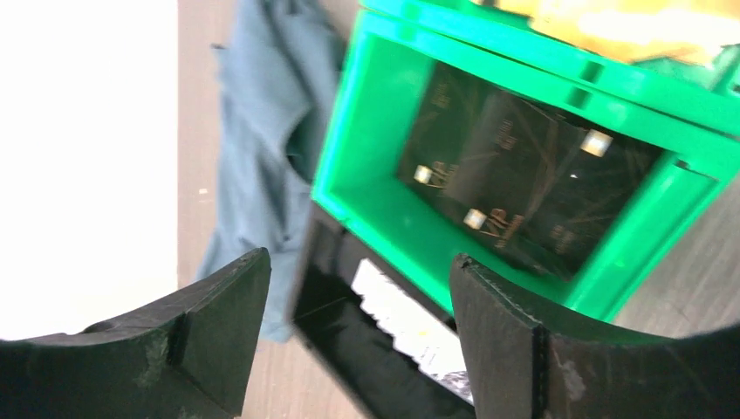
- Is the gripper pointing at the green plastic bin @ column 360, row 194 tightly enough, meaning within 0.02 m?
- No.
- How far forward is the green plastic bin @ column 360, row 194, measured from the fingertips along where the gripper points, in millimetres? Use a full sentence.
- The fingertips would draw even with the green plastic bin @ column 360, row 194 after a forward move of 93 mm.
